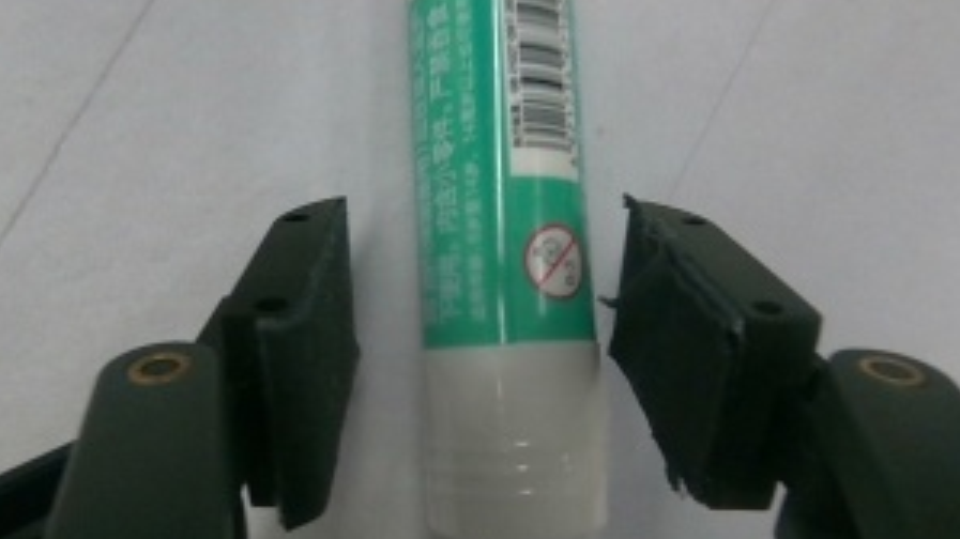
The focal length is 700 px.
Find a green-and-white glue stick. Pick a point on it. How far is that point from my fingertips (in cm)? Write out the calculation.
Where the fingertips would meet: pixel (470, 294), depth ≈ 10.8 cm
Green-and-white glue stick: pixel (499, 229), depth ≈ 9.1 cm
Ahead = object depth - fingertip depth = 9.1 - 10.8 = -1.7 cm
Right of the fingertips ≈ 0.3 cm
Down from the fingertips ≈ -0.8 cm
Total distance = sqrt(ahead^2 + right^2 + down^2) = sqrt((-1.7)^2 + 0.3^2 + (-0.8)^2) = 1.9 cm
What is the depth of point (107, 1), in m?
0.114
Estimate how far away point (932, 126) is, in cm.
12.2
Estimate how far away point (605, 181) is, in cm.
11.7
